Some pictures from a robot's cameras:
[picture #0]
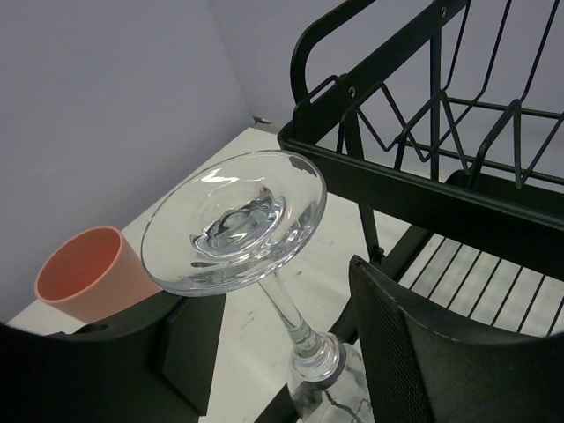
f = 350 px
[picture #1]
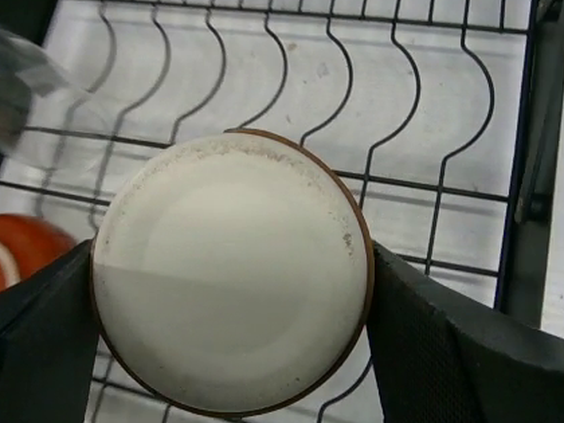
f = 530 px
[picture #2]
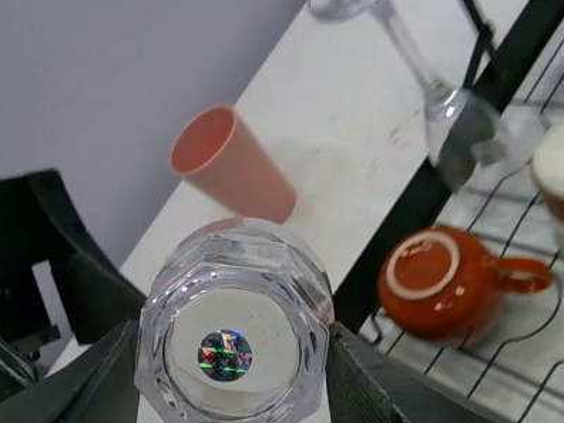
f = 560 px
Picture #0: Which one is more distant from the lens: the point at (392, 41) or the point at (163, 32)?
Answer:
point at (163, 32)
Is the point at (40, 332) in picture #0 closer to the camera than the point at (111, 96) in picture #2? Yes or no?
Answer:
yes
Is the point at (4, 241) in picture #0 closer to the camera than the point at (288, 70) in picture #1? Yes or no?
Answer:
no
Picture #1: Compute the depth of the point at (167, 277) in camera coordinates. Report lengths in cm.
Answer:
12.1
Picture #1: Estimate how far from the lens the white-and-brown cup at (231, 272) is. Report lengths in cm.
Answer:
12.0
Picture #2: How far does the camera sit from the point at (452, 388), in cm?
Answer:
10.5
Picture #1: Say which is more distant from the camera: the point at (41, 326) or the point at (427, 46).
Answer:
point at (427, 46)
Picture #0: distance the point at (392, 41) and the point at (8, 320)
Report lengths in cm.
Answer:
62.5
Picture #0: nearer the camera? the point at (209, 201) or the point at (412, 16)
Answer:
point at (209, 201)
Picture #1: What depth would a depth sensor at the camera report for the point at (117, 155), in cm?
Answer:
30.5
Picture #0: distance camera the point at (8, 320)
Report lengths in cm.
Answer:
50.9
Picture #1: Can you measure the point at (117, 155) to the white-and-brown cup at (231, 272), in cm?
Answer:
20.9
